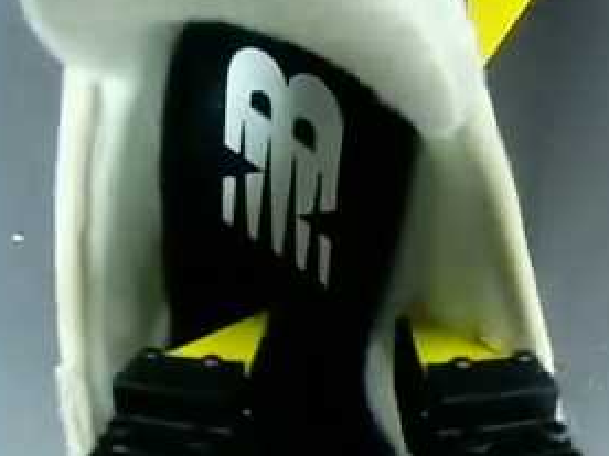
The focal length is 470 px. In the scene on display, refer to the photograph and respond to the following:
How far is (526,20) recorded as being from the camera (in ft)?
0.424

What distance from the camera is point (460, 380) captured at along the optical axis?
0.272 feet

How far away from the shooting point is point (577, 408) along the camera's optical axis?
0.591ft

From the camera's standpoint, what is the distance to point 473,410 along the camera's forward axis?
0.078 m

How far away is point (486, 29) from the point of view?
98 millimetres

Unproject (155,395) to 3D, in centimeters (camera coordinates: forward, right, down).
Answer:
(8.0, -2.8, 3.2)

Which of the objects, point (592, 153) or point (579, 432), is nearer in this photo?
point (592, 153)

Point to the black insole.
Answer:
(283,172)

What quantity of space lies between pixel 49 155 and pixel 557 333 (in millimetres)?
212

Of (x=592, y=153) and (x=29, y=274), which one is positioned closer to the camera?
(x=592, y=153)

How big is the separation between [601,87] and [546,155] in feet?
0.108

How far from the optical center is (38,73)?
5.87 inches

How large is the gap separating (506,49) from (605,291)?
0.106 meters

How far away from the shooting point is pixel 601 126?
138 mm

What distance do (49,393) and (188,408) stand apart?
0.173 metres

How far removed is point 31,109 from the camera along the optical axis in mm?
154

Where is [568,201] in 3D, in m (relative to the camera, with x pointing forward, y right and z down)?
(0.148, 0.094, -0.007)
